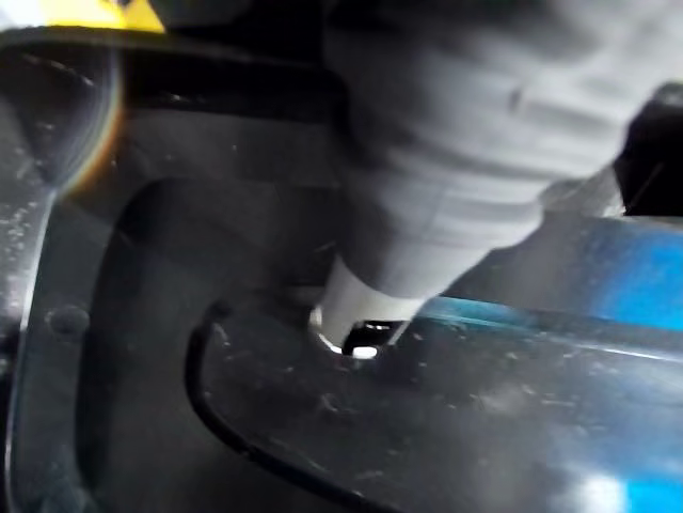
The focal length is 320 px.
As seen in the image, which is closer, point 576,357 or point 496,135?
point 496,135

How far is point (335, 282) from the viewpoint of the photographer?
7.7 cm

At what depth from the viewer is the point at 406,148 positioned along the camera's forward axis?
0.04 m

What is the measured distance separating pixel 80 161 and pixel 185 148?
0.132 feet

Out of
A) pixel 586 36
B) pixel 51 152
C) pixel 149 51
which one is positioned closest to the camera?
pixel 586 36

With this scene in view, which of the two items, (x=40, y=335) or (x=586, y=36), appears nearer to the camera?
(x=586, y=36)

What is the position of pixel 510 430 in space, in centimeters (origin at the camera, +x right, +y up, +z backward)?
(4.7, -4.8, -9.3)

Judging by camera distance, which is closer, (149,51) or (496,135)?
(496,135)

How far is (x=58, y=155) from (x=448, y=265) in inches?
5.07

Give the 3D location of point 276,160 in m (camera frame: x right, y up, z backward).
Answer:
(-0.022, 0.031, -0.095)

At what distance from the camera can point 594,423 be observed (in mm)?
91

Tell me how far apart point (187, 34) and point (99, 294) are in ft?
0.30

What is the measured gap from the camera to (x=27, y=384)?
102 mm

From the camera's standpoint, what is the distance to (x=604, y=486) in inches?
3.48

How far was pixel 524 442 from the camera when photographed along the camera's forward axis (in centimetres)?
9.2

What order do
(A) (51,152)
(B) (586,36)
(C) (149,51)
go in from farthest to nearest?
(A) (51,152) > (C) (149,51) > (B) (586,36)

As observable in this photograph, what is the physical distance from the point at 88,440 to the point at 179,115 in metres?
0.11

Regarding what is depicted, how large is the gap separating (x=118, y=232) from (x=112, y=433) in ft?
0.22

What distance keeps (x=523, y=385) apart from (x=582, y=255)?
4.0cm

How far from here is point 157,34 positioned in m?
0.08

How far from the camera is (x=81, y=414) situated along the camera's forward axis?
0.347 feet

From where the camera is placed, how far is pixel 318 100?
7.7cm

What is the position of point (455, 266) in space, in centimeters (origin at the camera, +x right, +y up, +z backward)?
(2.0, 0.0, -6.1)
